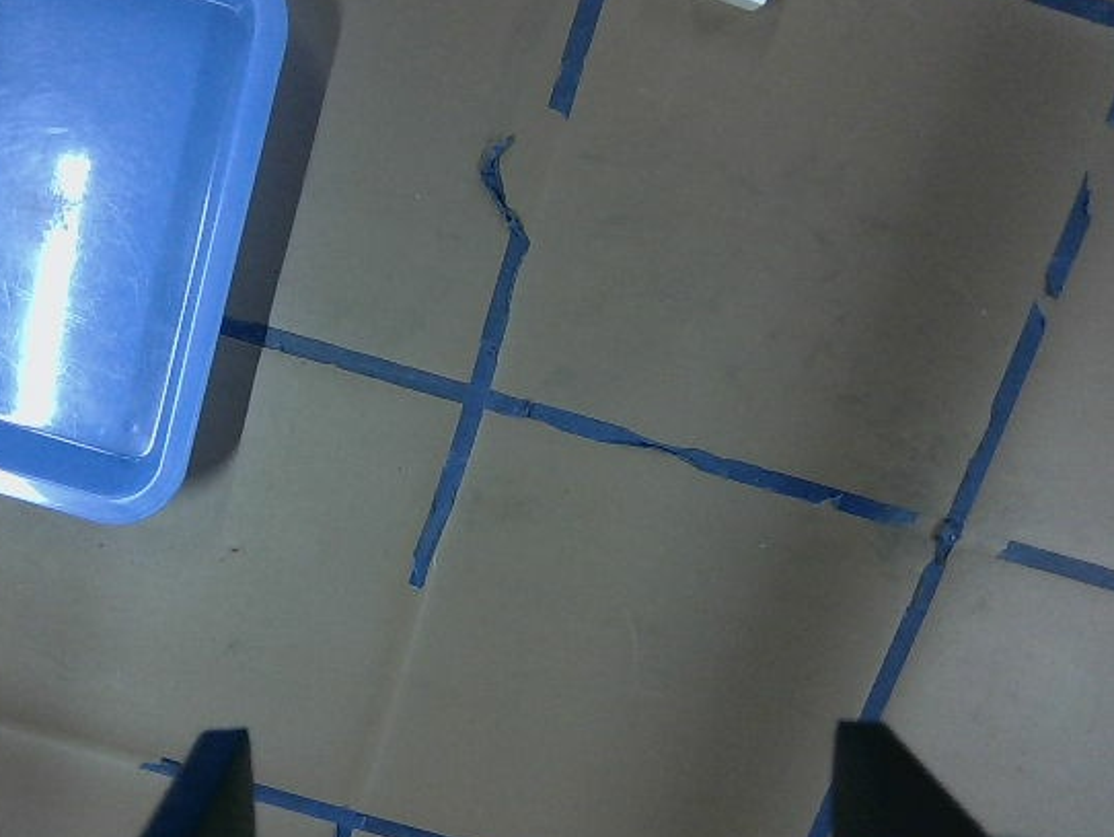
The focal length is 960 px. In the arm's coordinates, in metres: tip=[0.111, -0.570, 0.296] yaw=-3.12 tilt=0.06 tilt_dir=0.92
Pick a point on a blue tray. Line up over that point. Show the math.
Blue tray: at (40, 83)
Going straight down, the gripper lands at: (514, 425)
Error right in the picture ~ -0.211 m
Error up in the picture ~ 0.163 m
Picture right, in the arm's axes = (cos(yaw), sin(yaw)) = (cos(-3.12), sin(-3.12)) = (-1.000, -0.022)
Picture up, in the arm's axes = (-sin(yaw), cos(yaw)) = (0.022, -1.000)
Move = error right * picture right + error up * picture up = -0.211 * (-1.000, -0.022) + 0.163 * (0.022, -1.000) = (0.215, -0.158) m
New position = tip + move = (0.111, -0.570) + (0.215, -0.158) = (0.326, -0.728) m
Length of the move = sqrt(0.215**2 + (-0.158)**2) = 0.267 m
Lined up before the move (within 0.02 m)? 0.267 >= 0.02, so no
